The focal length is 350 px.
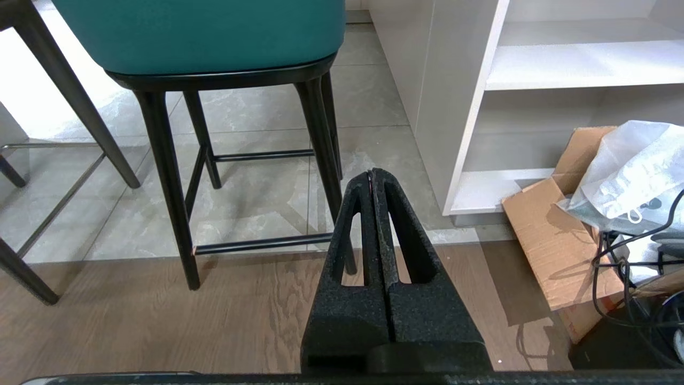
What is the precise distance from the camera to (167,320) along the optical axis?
2.592ft

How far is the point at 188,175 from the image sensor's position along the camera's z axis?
1.160 metres

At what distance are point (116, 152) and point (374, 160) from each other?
799 millimetres

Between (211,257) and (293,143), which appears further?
(293,143)

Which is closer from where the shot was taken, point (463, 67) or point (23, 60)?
point (463, 67)

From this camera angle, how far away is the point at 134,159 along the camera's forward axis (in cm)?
123.3

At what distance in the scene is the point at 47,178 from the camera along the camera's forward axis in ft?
3.777

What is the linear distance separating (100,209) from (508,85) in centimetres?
115.8

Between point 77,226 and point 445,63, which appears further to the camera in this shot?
point 77,226

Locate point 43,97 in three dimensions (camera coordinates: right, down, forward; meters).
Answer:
(-1.385, -0.444, 1.568)

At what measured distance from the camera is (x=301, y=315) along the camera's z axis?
2.604ft

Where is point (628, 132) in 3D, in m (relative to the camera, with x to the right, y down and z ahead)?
(0.532, -0.114, 0.638)

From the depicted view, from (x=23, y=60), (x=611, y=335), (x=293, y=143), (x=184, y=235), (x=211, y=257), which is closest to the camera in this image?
(x=611, y=335)

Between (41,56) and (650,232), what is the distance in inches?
50.43

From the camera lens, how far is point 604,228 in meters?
0.672

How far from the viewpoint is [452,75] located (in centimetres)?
75.0

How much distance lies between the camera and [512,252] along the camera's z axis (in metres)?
0.904

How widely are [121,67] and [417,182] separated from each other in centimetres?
85.6

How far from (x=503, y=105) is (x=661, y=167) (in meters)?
0.611

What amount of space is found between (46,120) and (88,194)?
2.029 feet

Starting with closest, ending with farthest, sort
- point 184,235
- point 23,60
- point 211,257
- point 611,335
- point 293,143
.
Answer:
point 611,335, point 184,235, point 211,257, point 293,143, point 23,60

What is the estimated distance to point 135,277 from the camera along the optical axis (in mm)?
870

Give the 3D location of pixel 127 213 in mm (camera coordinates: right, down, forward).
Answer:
(-653, 60, 1032)
